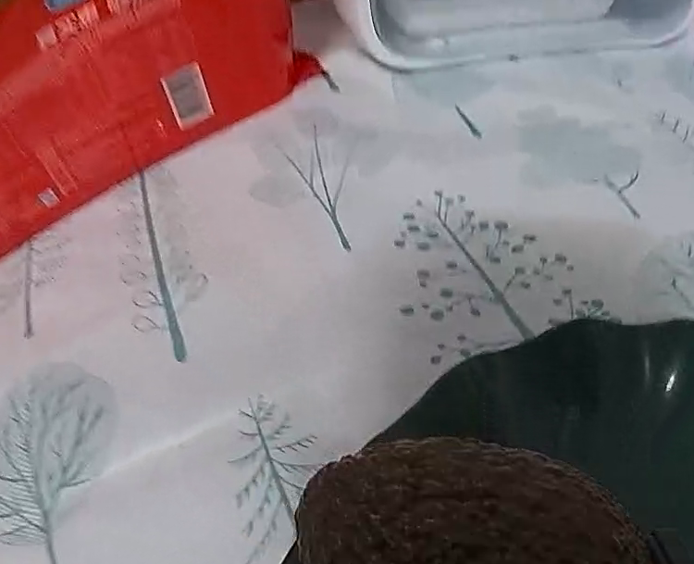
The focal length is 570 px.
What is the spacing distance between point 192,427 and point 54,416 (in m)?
0.080

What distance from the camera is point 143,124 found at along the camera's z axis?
31.3 centimetres

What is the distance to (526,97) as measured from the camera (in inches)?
12.76

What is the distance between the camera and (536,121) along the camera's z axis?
308 millimetres

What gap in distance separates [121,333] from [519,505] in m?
0.231

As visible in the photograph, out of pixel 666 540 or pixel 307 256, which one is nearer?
pixel 666 540

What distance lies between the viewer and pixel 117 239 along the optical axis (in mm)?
306

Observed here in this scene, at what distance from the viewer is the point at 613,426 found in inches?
7.15

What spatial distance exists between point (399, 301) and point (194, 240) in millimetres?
117

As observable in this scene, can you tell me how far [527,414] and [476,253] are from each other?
0.091 metres

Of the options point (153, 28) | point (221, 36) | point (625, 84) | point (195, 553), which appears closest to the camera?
point (195, 553)

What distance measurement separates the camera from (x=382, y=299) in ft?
0.810

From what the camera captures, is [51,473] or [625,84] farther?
[625,84]

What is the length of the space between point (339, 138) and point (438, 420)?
0.192 metres

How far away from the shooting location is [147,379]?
245mm

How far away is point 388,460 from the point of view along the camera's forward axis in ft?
0.303

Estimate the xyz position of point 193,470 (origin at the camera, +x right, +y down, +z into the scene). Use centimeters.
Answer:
(-6.4, 7.2, 21.4)

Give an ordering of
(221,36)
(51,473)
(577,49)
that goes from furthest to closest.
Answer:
1. (577,49)
2. (221,36)
3. (51,473)

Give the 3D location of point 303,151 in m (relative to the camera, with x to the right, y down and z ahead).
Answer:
(-0.027, -0.074, 0.319)

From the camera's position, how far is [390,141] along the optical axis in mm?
313

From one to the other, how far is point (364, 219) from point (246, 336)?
81 millimetres

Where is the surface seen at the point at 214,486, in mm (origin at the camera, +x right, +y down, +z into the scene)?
(-55, 76, 209)
